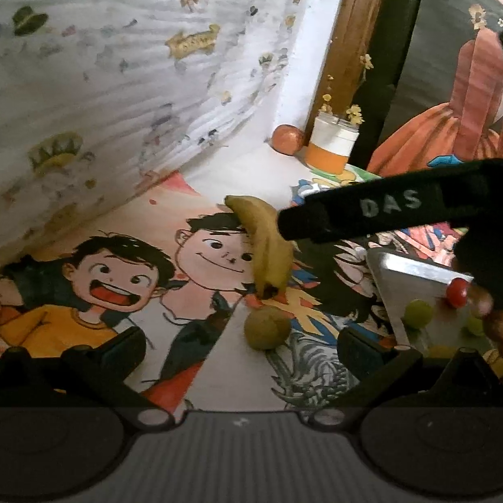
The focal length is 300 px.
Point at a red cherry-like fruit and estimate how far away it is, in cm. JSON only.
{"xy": [457, 292], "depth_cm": 25.3}
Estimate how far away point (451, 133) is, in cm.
61.7
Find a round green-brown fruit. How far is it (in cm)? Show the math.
Pixel: (267, 326)
Opposite edges: (243, 328), (291, 328)
Apparent size = 291 - 243 = 48 px
Actual size ~ 2.8 cm
Depth = focal length * actual size / apparent size = 300 * 2.8 / 48 = 17.5 cm
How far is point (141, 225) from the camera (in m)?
0.244
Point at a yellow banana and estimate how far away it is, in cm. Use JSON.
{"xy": [267, 248], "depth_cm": 21.2}
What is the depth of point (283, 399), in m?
0.147
